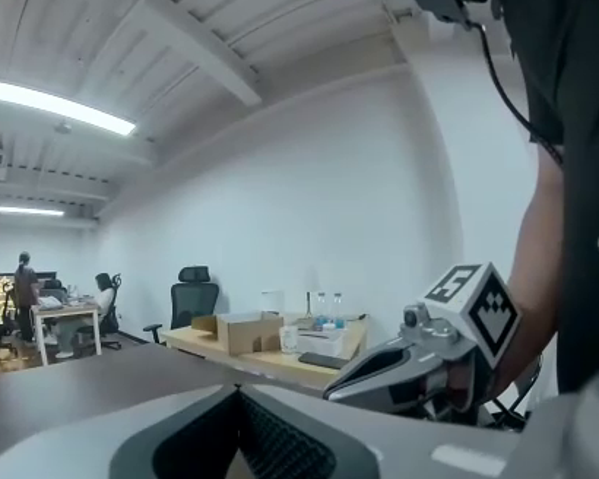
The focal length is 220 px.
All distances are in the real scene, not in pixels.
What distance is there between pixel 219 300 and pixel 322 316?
146.2cm

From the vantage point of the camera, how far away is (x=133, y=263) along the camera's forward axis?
9.233 ft

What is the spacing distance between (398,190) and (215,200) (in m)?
1.76

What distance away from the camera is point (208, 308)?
1902 millimetres

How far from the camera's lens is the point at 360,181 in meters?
1.80

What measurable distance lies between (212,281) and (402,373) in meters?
2.31

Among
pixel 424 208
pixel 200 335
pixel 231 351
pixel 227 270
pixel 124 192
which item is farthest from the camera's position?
pixel 124 192

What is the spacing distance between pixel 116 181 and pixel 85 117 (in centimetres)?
292.5

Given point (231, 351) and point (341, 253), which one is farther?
point (341, 253)

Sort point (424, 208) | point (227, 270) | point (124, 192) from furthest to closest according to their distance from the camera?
point (124, 192) → point (227, 270) → point (424, 208)

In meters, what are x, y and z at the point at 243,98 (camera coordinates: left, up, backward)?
(0.502, 1.464, -2.088)

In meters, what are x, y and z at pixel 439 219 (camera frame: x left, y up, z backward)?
(-1.012, 0.167, -1.567)

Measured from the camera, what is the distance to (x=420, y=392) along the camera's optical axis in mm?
145

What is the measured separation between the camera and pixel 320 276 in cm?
181.7

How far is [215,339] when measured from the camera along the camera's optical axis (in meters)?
0.95

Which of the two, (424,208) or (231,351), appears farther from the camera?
(424,208)

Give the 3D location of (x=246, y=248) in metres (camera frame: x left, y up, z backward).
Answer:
(0.513, -0.085, -2.100)

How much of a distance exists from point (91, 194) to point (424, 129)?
4.81 m

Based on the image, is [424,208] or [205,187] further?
[205,187]

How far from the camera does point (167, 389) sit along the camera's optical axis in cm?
42.6

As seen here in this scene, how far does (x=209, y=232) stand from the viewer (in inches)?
90.29

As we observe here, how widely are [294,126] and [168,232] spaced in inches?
77.71

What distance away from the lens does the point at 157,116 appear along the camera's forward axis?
7.525 feet
